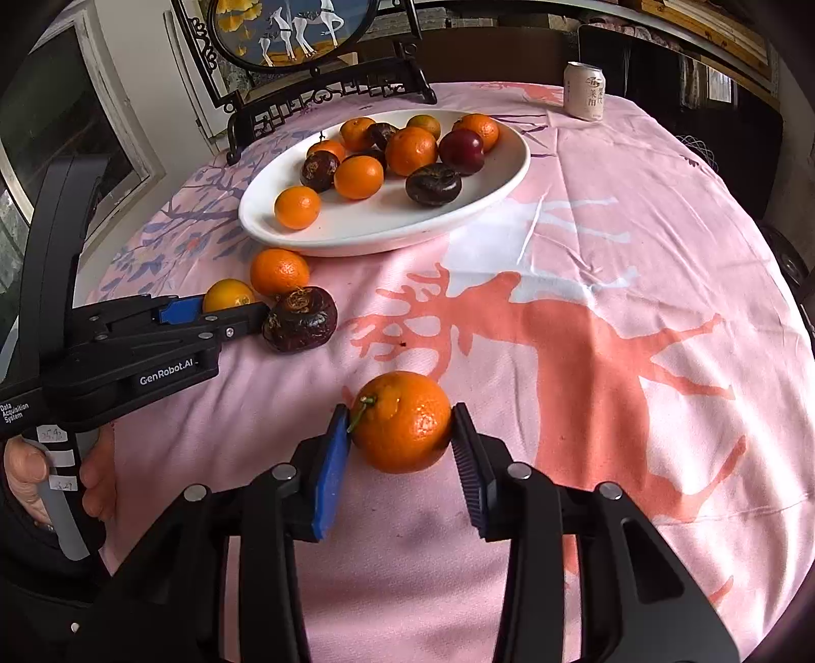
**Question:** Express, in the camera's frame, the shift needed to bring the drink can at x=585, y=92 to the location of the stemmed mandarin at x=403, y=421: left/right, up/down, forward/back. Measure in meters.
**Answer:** left by 0.255; down by 0.367; back by 0.182

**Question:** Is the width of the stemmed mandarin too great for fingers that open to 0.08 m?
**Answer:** no

